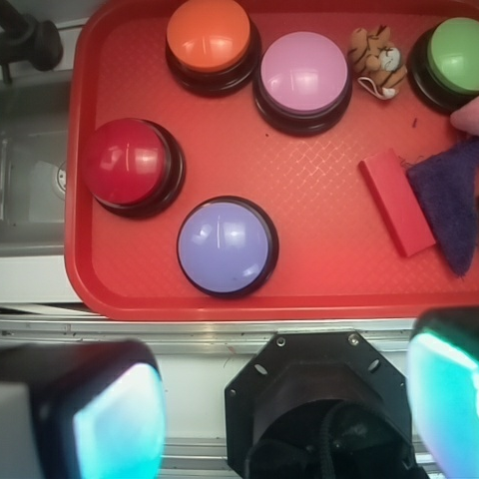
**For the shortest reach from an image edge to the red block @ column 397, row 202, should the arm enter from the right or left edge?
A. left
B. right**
B. right

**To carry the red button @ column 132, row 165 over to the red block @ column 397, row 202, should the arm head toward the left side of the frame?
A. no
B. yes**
A. no

